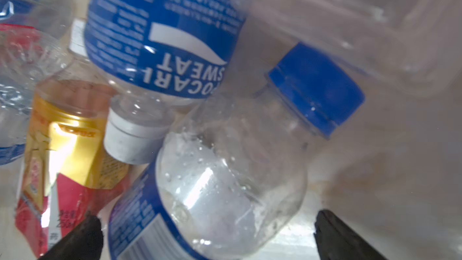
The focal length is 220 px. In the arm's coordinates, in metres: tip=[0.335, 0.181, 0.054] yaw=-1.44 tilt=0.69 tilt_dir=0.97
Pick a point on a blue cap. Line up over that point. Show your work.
Blue cap: pixel (317, 90)
Spot straight below the gripper: (205, 224)
Gap right in the picture ≈ 0.043 m
Gap up in the picture ≈ 0.053 m
Picture right, in the arm's axes = (cos(yaw), sin(yaw)) = (cos(-1.44), sin(-1.44)) = (0.130, -0.991)
Picture up, in the arm's axes = (-sin(yaw), cos(yaw)) = (0.991, 0.130)
Move = gap right × picture right + gap up × picture up = 0.043 × (0.130, -0.991) + 0.053 × (0.991, 0.130) = (0.058, -0.036) m
Target = tip + move = (0.335, 0.181) + (0.058, -0.036) = (0.393, 0.145) m
Length of the move = √(0.058² + (-0.036)²) = 0.068 m
Lined up before the move (within 0.02 m)? 0.068 ≥ 0.02, so no
